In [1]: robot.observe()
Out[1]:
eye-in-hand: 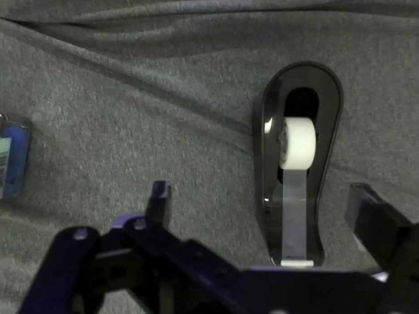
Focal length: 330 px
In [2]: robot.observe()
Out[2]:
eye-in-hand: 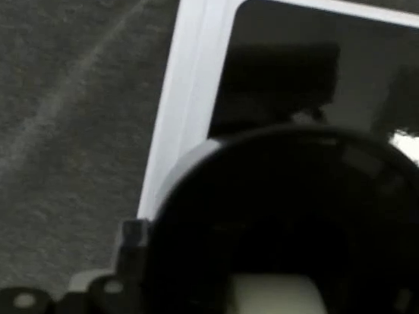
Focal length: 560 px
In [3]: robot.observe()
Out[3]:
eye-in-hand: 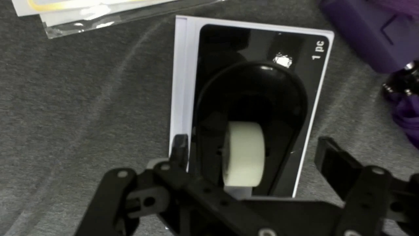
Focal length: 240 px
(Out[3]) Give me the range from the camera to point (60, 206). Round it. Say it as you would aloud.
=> twenty-four centimetres
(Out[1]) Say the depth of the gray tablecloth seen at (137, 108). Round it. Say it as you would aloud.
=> thirty-two centimetres
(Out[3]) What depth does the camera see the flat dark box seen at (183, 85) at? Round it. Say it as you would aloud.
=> twenty-one centimetres
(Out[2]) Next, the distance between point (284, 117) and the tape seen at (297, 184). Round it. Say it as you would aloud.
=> eight centimetres
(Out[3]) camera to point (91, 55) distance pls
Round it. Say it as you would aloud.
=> twenty centimetres
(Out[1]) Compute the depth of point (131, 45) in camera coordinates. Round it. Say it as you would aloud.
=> thirty-one centimetres
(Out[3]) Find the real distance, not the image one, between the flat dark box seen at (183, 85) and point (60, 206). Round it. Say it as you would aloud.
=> eighteen centimetres
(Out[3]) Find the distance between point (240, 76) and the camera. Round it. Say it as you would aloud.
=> twenty centimetres
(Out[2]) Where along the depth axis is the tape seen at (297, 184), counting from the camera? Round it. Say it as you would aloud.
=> thirteen centimetres
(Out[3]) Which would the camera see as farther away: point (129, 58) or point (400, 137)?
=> point (400, 137)
